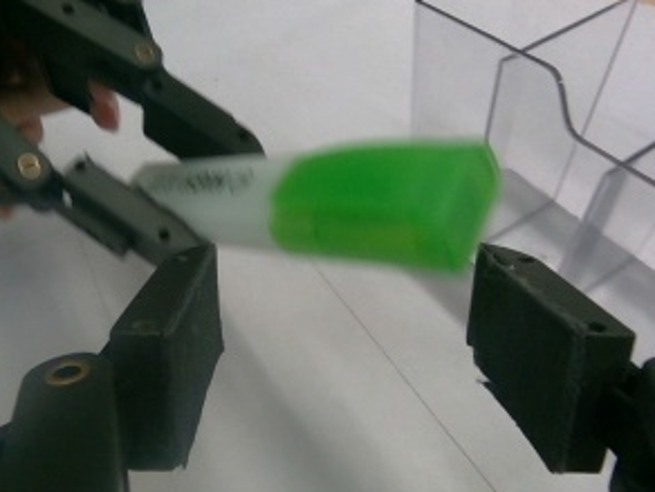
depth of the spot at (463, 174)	82 mm
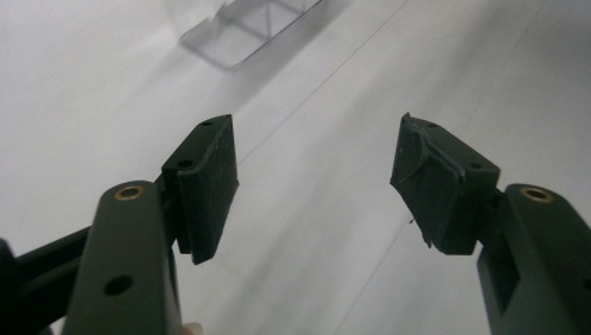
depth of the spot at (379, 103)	197 mm
